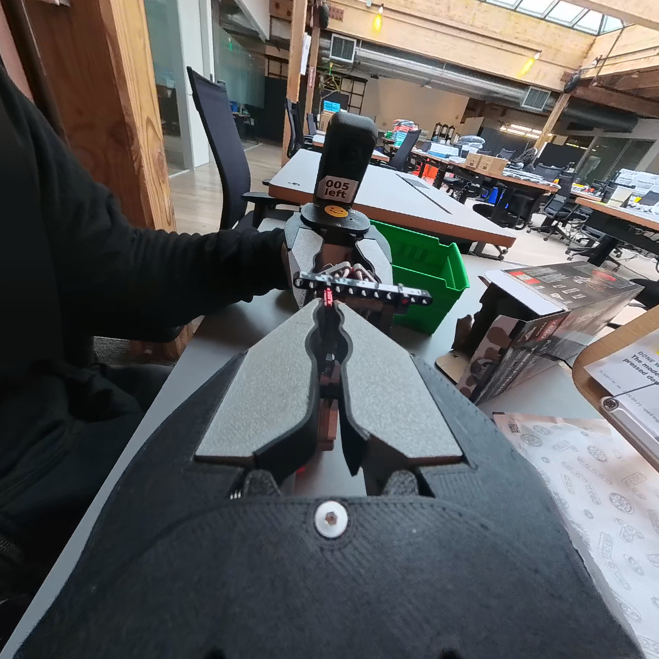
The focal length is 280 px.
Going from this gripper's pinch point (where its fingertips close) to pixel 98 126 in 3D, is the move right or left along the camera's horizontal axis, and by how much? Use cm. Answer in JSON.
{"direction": "left", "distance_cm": 59.4}

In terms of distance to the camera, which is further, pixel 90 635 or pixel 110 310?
pixel 110 310

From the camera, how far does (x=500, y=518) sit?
5.4cm

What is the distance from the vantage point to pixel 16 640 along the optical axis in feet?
0.49

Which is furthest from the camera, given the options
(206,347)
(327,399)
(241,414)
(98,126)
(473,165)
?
(473,165)

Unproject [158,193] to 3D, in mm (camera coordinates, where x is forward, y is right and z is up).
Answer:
(874, -540, 430)

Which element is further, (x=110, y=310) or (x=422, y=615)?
(x=110, y=310)

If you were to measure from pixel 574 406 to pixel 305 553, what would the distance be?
49.3cm

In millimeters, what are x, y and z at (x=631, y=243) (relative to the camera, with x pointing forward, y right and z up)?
(1564, 1705, 484)

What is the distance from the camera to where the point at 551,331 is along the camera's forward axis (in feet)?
1.02

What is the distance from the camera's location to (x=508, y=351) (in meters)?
0.28

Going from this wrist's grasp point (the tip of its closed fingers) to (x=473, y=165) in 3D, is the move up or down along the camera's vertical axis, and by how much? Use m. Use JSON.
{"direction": "up", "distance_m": 1.774}

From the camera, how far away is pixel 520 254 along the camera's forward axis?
11.879 ft

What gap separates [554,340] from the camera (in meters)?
0.34

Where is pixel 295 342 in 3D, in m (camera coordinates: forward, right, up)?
(0.102, -0.013, -0.005)

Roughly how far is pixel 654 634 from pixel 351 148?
17.03 inches

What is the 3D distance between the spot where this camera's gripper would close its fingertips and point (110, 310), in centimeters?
34.2

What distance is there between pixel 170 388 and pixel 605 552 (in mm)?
420

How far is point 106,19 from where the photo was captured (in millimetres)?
603

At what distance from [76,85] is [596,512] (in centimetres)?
120.6

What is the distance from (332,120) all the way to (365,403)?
25.4 centimetres

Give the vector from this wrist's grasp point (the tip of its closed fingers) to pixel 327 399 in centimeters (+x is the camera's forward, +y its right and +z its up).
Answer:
(2.5, -0.1, -5.9)

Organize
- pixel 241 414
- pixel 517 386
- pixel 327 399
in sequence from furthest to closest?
pixel 517 386
pixel 327 399
pixel 241 414

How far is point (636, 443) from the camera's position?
27.2 centimetres

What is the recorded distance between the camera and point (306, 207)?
28.9cm

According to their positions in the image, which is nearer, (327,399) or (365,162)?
(327,399)

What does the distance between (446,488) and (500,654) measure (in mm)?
24
